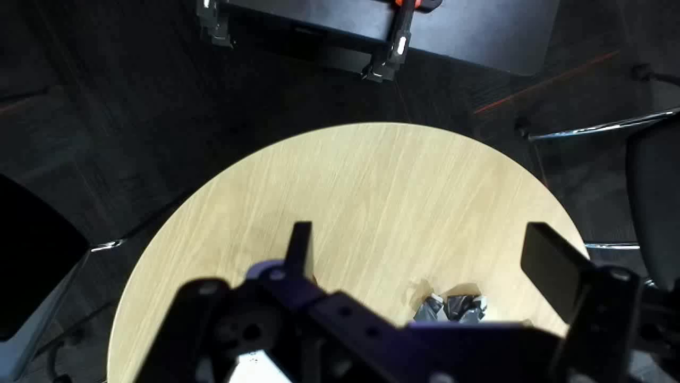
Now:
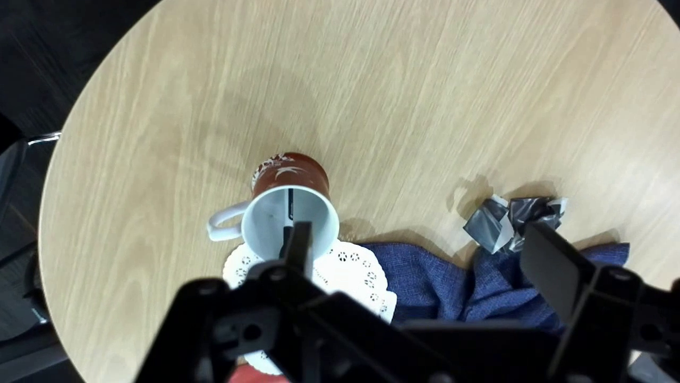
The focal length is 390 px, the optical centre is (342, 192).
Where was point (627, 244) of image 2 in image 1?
hidden
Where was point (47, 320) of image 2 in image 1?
out of view
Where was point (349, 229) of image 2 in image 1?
hidden
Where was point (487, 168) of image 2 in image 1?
[428, 274]
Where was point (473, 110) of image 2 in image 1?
[414, 236]
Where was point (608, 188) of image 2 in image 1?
[518, 288]
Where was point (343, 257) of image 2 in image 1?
hidden
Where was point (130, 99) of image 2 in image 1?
[191, 231]
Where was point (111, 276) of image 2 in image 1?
hidden
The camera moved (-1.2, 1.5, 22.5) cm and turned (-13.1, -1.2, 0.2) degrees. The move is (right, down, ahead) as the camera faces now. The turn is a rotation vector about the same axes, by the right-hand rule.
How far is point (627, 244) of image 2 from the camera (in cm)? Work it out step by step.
Match in image 1: hidden, so can't triangulate
Depth by eye: about 55.9 cm
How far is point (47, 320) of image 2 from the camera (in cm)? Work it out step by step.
Match in image 1: out of view, so can't triangulate
Depth by eye: about 84.1 cm
